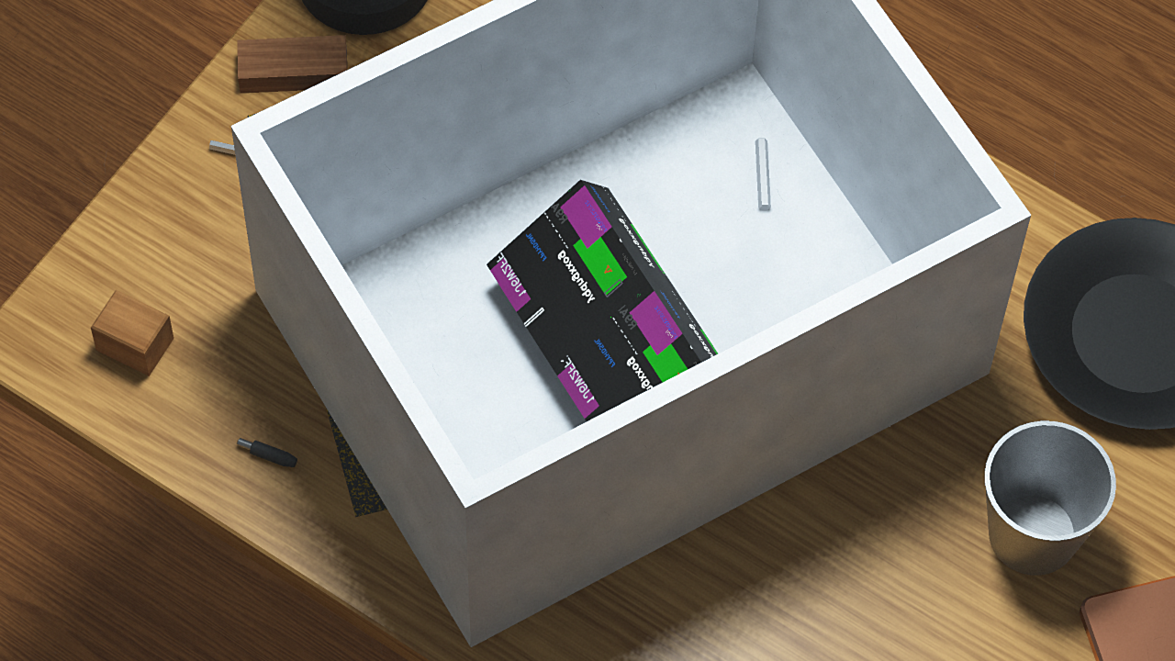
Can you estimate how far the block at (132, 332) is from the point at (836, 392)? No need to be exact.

about 47 cm

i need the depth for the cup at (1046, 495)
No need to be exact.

about 230 cm

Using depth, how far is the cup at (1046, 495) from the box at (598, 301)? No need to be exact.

about 32 cm

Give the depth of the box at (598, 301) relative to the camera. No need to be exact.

about 230 cm

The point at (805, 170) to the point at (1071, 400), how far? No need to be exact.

about 25 cm

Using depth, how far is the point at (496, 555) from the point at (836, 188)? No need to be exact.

about 42 cm

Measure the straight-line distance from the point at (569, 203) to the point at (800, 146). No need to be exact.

about 20 cm

